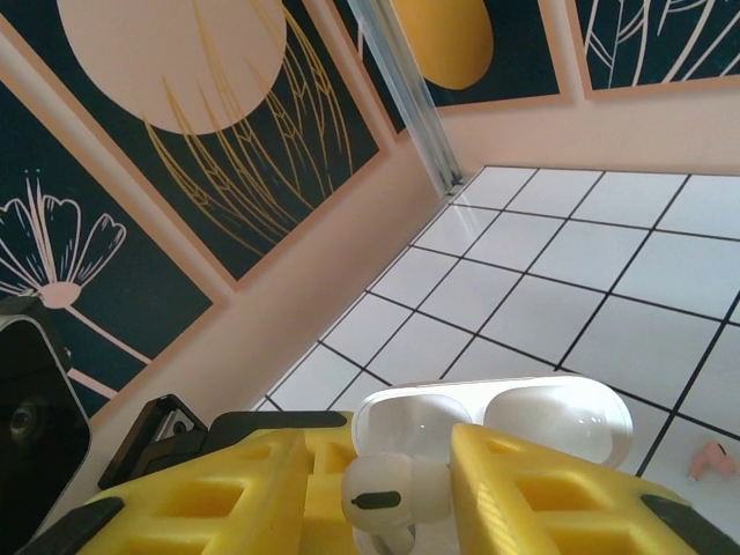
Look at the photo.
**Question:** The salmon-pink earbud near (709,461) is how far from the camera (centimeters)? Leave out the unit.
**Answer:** 32.0

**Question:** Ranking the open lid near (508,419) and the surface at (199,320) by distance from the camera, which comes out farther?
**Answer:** surface at (199,320)

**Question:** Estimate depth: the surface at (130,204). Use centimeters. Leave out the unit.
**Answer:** 53.0

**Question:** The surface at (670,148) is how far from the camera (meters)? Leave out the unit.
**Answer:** 0.529

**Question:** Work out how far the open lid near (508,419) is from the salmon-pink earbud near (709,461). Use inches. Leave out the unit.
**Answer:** 12.5

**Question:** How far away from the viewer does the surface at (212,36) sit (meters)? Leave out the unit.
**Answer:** 0.548

